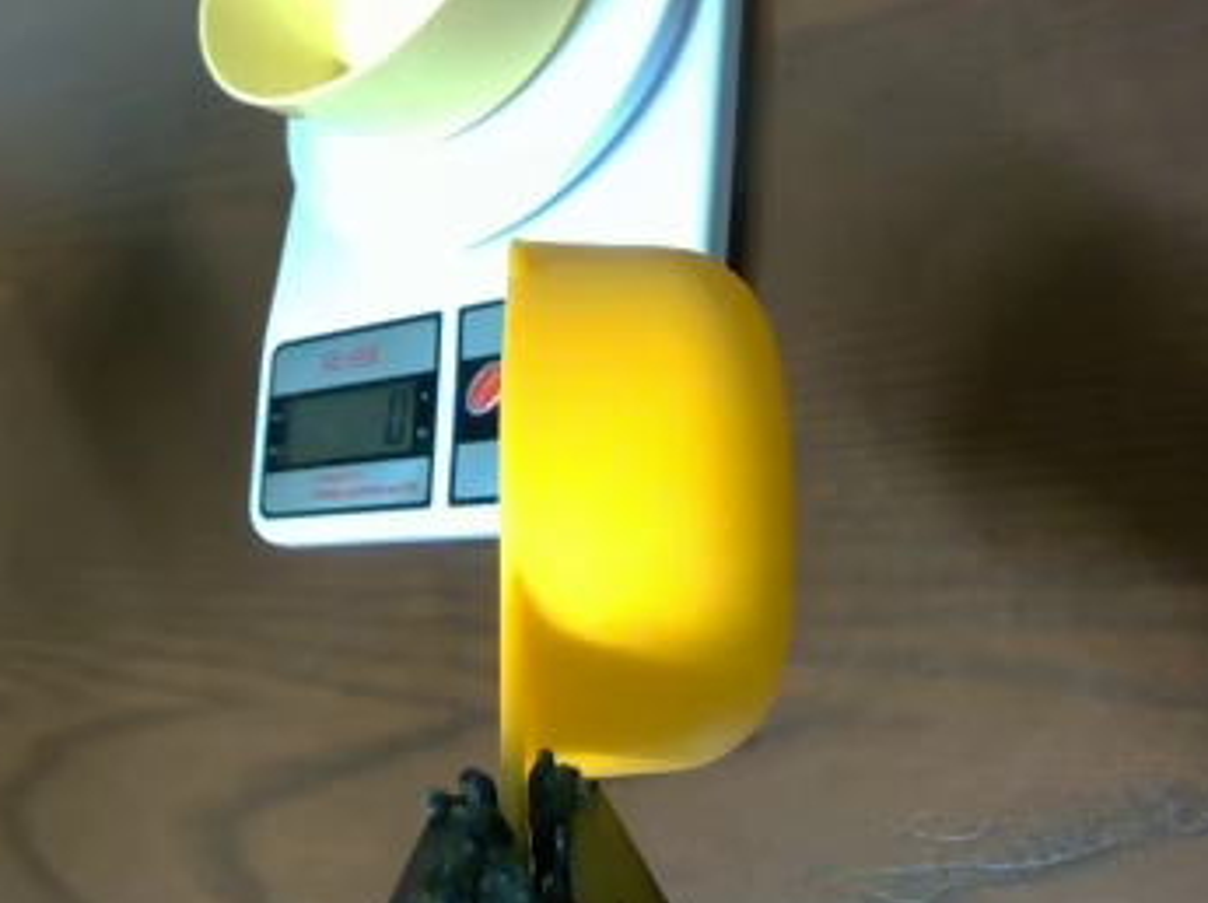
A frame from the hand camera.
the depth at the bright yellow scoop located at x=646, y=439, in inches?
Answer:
Roughly 4.3 in.
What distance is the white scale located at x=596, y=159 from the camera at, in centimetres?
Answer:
The white scale located at x=596, y=159 sits about 29.7 cm away.
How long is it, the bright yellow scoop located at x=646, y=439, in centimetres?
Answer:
Around 5.5 cm long.
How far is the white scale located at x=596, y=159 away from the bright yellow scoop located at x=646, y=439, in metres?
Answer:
~0.204 m
